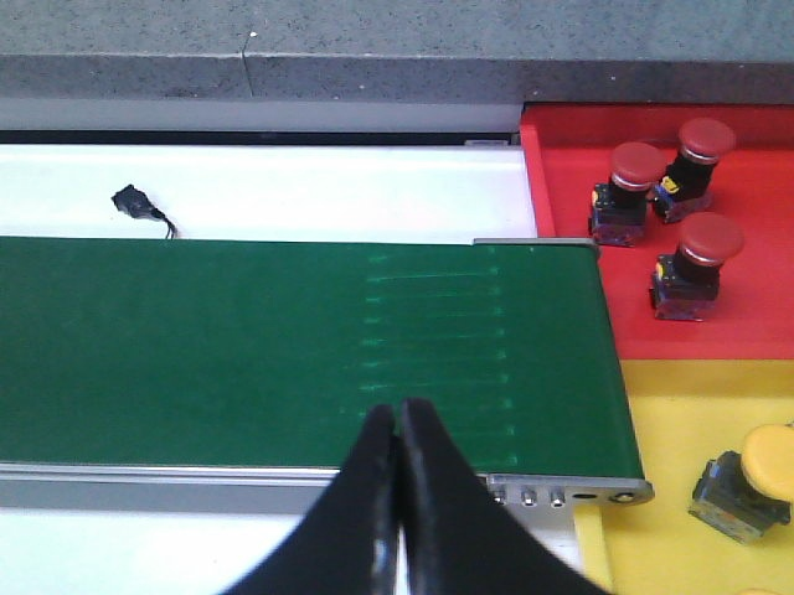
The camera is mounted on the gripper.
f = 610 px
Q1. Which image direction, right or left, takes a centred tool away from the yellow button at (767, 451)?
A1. left

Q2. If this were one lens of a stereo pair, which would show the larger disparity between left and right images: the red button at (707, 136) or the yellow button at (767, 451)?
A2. the yellow button

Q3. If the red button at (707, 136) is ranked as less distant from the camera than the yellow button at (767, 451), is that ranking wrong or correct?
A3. wrong

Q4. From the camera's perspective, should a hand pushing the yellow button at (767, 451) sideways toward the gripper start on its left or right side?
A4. right

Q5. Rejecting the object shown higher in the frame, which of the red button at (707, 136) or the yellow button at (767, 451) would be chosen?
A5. the yellow button

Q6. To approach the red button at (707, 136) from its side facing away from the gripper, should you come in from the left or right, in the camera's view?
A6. right

